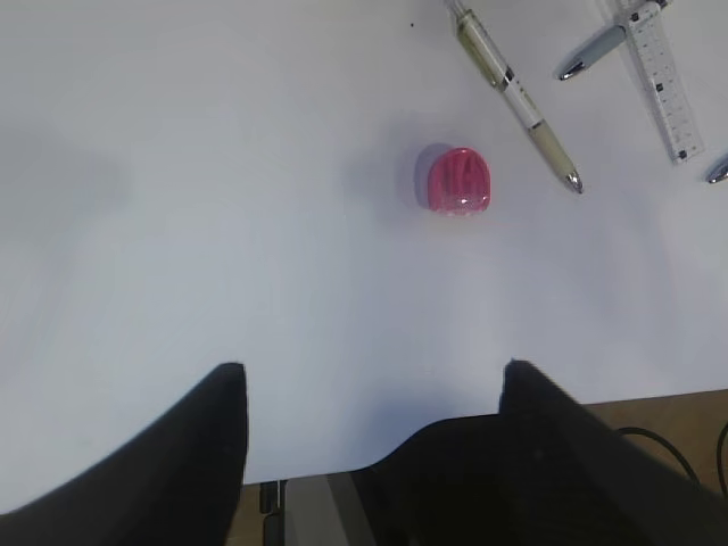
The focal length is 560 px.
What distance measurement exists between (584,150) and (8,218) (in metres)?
0.352

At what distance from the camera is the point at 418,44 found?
356 millimetres

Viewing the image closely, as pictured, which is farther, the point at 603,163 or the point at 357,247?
the point at 603,163

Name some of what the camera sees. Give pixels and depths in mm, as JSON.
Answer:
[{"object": "pink sharpener", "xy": [457, 181], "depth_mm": 344}]

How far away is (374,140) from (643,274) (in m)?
0.207

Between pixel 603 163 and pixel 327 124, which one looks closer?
pixel 327 124

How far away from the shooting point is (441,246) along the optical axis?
35.7 centimetres

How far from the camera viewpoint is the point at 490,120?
36.6 cm

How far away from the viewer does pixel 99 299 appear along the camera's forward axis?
12.38 inches

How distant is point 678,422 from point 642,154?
1.009 meters

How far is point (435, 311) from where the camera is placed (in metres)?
0.355

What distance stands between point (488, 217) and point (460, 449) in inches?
5.92

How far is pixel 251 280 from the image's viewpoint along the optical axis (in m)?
0.332

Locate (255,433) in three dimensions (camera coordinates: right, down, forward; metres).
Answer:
(-0.065, 0.106, 0.331)

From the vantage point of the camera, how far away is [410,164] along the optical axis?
1.161 ft

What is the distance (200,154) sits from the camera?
12.87 inches

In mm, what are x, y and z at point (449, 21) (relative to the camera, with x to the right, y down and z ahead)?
(55, -150, 361)

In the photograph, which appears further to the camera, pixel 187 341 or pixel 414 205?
pixel 414 205
